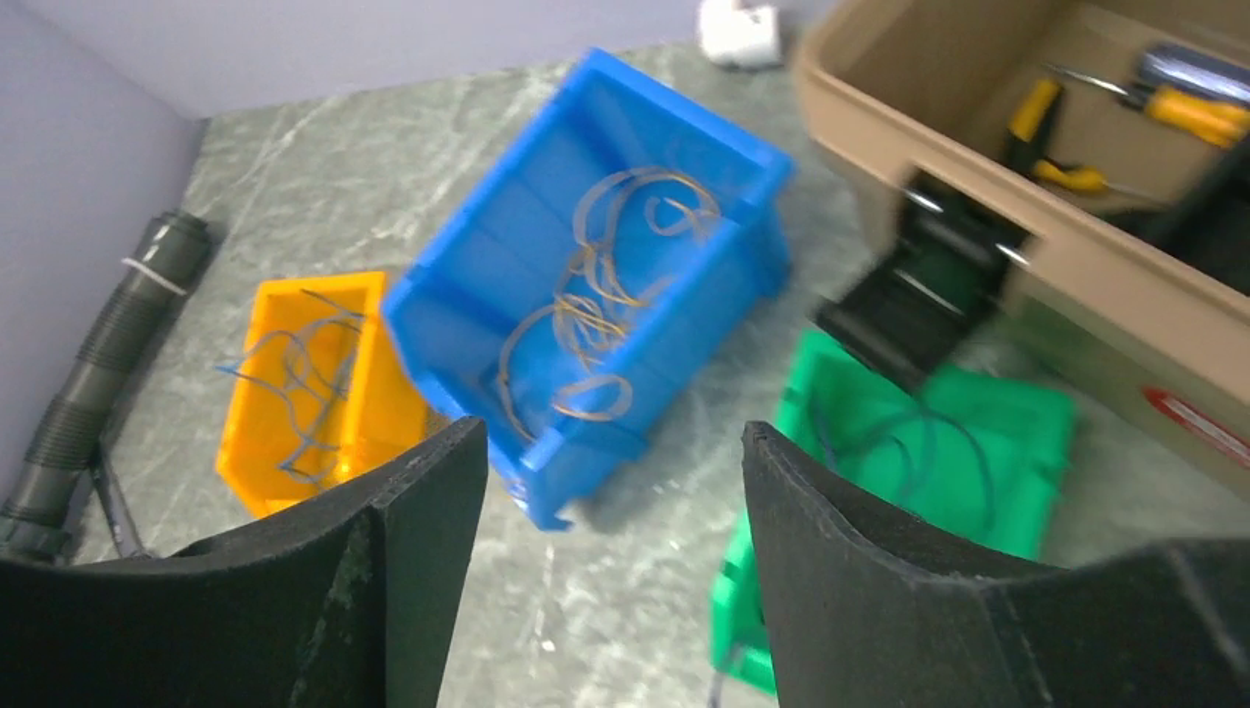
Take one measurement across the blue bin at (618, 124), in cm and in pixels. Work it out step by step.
Real size: about 17.1 cm
Opposite edges: (477, 188), (696, 369)
Size in pixels = sqrt((696 - 477)^2 + (369 - 188)^2) = 284 px
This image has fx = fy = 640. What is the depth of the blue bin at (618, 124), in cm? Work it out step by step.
Distance = focal length * real size / size in pixels = 640 * 17.1 / 284 = 38.5 cm
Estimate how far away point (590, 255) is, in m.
0.465
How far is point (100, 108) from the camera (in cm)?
64.8
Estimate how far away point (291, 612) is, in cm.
6.5
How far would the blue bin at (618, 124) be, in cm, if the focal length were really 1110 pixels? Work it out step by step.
Distance = focal length * real size / size in pixels = 1110 * 17.1 / 284 = 66.8 cm
